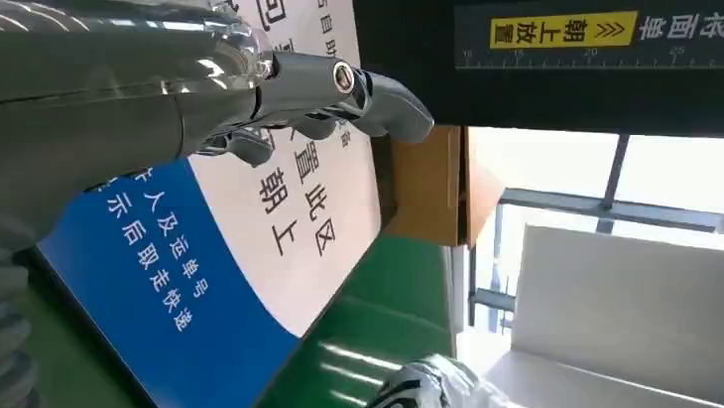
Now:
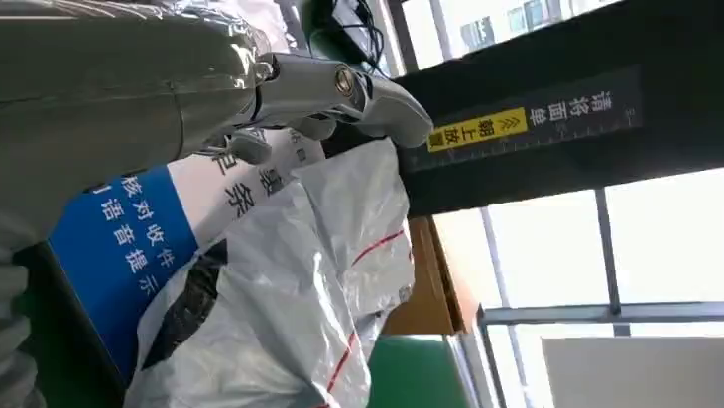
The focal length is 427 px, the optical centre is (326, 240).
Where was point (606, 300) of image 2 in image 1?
[601, 195]
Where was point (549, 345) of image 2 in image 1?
[531, 232]
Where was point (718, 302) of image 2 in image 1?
[707, 213]
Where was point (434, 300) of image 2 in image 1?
[445, 209]
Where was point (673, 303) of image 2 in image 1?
[664, 207]
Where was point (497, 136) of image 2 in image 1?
[585, 45]
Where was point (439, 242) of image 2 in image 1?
[467, 151]
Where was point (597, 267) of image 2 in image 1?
[604, 161]
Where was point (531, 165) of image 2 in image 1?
[614, 92]
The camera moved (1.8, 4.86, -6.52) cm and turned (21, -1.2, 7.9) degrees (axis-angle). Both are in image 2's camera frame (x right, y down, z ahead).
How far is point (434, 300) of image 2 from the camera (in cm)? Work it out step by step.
Same point in image 1: (445, 209)
Lens distortion: small
With the camera's turn undone = (445, 209) rotated by (-21, 1.2, -7.9) degrees = (465, 351)
Shift in y = 351 − 300 = 51 px
Pixels from centre = 351 − 240 = 111 px
Depth = (focal length × move down − pixels from centre × move ahead) / shift = (427 × 4.86 − 111 × (-6.52)) / 51 = (2075.22 − (-723.72)) / 51 = 2798.94 / 51 = 54.9 cm
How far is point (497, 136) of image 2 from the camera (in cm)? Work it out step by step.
Same point in image 1: (585, 45)
Lens distortion: small
With the camera's turn undone = (585, 45) rotated by (-21, 1.2, -7.9) degrees = (554, 182)
Shift in x = 554 − 497 = 57 px
Pixels from centre = 554 − 326 = 228 px
Depth = (focal length × move right − pixels from centre × move ahead) / shift = (427 × 1.8 − 228 × (-6.52)) / 57 = (768.6 − (-1486.56)) / 57 = 2255.16 / 57 = 39.6 cm
